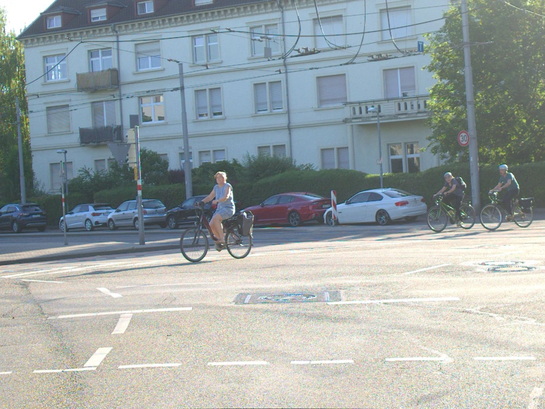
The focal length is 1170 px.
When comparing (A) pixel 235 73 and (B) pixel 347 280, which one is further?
(A) pixel 235 73

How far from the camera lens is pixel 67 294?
51.9 ft

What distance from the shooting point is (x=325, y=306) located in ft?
43.2

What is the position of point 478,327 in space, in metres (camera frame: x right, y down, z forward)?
(1.99, 1.18, 11.28)

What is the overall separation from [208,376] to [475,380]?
2.00 metres

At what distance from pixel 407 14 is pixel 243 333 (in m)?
58.8

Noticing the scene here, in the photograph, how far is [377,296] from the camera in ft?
46.6

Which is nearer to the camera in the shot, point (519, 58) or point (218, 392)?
point (218, 392)

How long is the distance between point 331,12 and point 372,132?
25.3 feet

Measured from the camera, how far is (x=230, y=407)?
779 cm

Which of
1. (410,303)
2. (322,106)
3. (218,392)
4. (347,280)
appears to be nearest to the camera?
(218,392)

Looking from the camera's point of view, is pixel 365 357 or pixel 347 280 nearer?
pixel 365 357

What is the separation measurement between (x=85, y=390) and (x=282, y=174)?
4722 centimetres

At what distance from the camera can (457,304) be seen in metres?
13.1

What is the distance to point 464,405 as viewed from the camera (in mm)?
7752

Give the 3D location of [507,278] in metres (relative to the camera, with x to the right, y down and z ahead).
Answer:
(3.15, 0.99, 15.72)

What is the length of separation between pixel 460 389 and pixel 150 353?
9.96ft

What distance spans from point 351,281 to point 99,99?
65.0m

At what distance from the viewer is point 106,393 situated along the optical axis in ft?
27.7

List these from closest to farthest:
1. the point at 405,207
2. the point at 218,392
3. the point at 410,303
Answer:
the point at 218,392 → the point at 410,303 → the point at 405,207

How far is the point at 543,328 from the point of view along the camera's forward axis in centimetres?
1113

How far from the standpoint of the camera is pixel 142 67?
3051 inches

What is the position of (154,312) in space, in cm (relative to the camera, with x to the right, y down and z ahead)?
(-133, 121, 1317)
